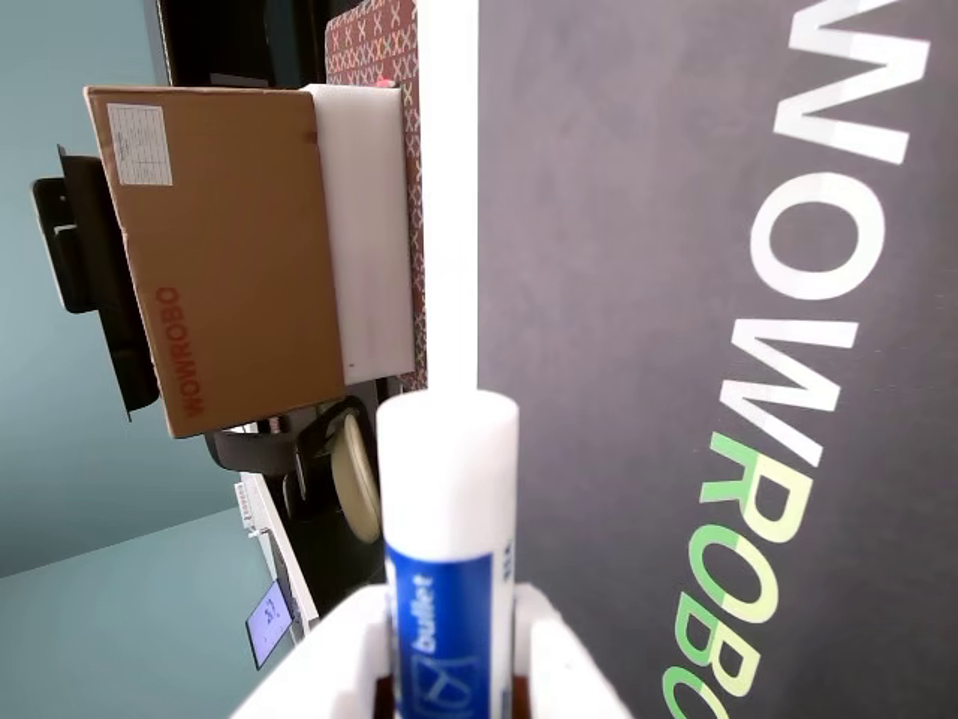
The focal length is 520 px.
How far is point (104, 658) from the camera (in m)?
2.312
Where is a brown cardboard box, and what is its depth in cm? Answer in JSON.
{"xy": [214, 176], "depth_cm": 61.0}
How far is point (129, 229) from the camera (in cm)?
58.6
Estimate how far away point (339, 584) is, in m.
2.613
